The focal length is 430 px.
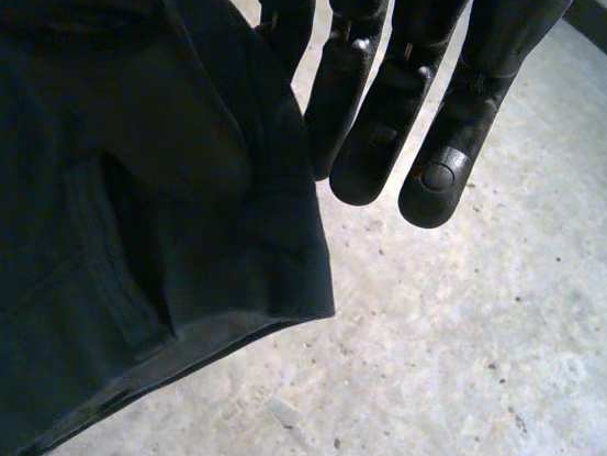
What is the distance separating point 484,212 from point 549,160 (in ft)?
0.850

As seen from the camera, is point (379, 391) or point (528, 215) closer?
point (379, 391)

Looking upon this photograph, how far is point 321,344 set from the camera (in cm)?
58.3

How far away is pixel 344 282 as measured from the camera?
2.070 ft

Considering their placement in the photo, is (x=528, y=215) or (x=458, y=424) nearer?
(x=458, y=424)

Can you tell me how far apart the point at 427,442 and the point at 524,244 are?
39.5cm

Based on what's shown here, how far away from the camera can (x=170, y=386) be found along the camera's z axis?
511mm

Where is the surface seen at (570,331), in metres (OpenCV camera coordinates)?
(0.437, 0.169, 0.717)

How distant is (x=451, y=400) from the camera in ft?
1.979

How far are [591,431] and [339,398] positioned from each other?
39.3 centimetres

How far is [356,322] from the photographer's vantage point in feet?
2.004

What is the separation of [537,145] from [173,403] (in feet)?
2.798

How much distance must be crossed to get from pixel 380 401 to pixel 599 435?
0.350 m

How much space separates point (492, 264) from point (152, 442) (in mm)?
572

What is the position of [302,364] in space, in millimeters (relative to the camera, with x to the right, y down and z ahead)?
(-2, 176, 566)

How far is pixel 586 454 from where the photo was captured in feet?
2.060

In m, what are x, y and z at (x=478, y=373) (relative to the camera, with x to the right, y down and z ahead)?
(0.252, 0.209, 0.633)

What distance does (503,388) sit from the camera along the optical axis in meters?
0.634

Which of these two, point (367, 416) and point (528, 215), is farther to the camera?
point (528, 215)

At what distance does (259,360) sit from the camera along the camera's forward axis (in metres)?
0.552

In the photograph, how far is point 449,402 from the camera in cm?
60.0
